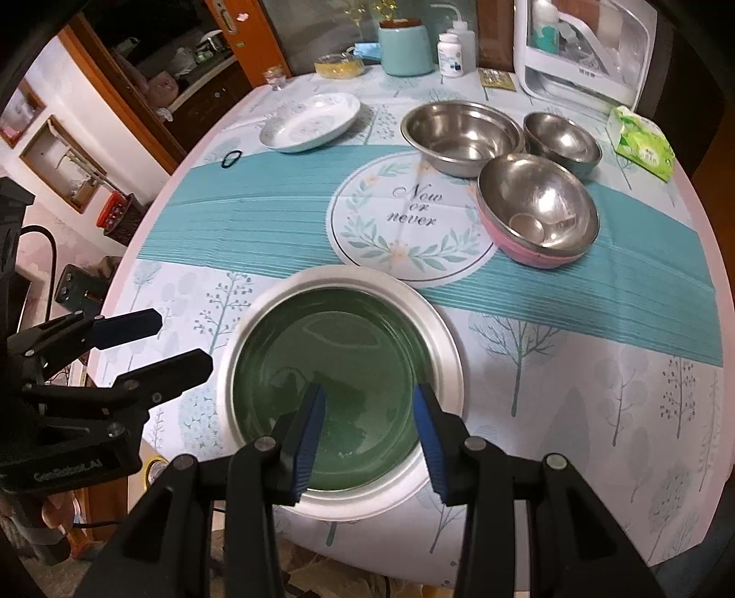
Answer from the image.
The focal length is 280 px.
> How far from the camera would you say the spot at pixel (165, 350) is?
Around 296 mm
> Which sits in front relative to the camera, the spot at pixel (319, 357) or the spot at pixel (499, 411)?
The spot at pixel (499, 411)
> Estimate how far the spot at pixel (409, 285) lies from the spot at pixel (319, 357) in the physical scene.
Around 105 mm
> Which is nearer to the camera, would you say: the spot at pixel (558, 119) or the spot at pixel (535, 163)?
The spot at pixel (535, 163)
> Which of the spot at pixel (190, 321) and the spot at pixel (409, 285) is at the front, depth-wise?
The spot at pixel (409, 285)
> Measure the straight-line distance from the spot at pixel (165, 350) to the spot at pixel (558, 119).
Around 604 mm
